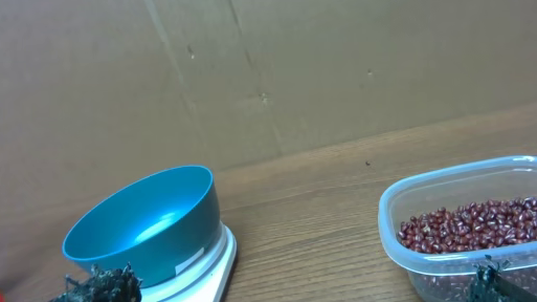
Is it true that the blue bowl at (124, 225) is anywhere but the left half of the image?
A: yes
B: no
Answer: B
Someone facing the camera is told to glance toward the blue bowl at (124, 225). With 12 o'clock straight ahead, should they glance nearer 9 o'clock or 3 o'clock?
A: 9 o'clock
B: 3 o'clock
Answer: B
